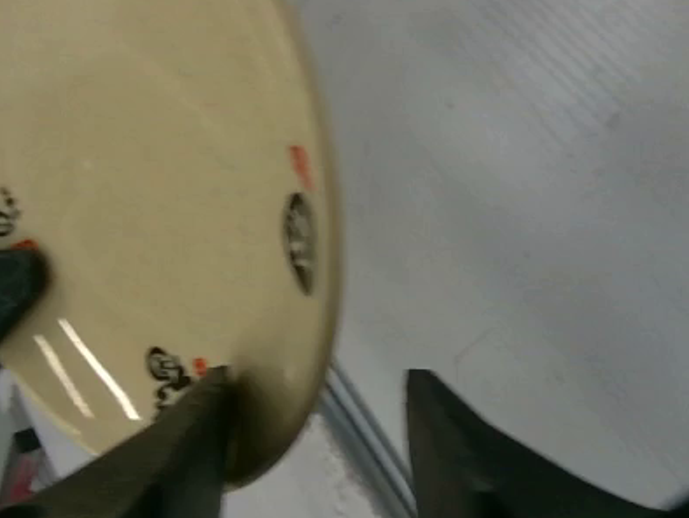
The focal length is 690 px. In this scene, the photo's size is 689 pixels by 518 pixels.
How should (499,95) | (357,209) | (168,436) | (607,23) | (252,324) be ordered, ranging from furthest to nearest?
(357,209), (499,95), (607,23), (252,324), (168,436)

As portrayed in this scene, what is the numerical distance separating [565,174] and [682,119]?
0.159ft

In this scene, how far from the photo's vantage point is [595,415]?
0.286m

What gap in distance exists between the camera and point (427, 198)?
1.082ft

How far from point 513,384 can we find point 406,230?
0.295ft

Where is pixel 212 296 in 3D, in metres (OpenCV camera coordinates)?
(-0.029, 0.008, 0.152)

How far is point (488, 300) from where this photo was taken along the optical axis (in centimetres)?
31.5

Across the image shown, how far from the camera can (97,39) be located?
0.541 ft

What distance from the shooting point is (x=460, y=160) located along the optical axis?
312 mm

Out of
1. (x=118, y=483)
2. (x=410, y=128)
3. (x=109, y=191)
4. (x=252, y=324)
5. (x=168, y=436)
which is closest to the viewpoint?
(x=118, y=483)

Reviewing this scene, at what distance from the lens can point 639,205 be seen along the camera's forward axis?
0.848 ft

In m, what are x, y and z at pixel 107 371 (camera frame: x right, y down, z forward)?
(-0.063, 0.030, 0.181)

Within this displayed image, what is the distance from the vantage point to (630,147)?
0.257m

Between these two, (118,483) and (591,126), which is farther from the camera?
(591,126)

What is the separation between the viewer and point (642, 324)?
26.6 cm

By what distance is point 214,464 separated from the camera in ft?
0.432

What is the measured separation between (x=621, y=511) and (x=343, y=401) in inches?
13.15

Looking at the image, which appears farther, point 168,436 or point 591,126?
point 591,126

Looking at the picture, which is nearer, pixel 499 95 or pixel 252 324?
pixel 252 324

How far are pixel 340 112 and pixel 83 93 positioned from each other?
0.668ft

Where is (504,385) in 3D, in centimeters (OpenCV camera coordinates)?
(7.4, 5.8, 31.7)

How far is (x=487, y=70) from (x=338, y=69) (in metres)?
0.091

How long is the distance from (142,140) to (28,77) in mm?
49
